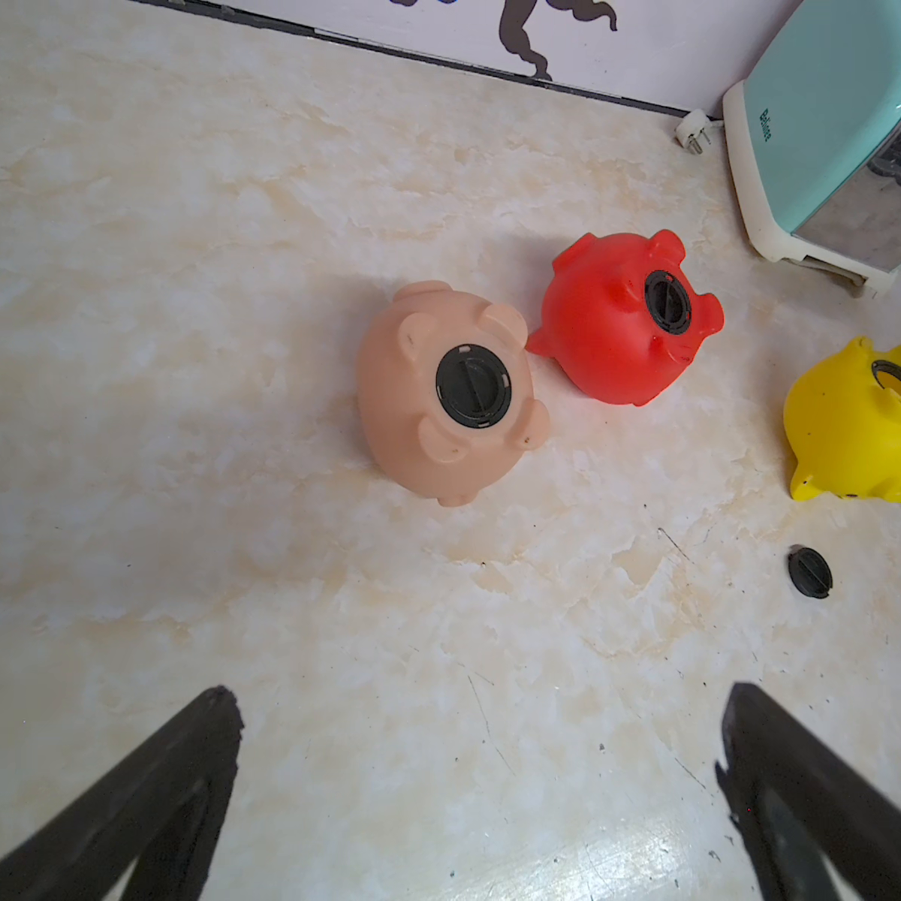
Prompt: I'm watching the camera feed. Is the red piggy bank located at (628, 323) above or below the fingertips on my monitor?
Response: Above.

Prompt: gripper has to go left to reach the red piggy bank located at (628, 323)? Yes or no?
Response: No.

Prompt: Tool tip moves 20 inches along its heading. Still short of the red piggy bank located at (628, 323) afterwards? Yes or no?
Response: No.

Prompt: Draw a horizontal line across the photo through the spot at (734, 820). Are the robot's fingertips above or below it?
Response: Above.

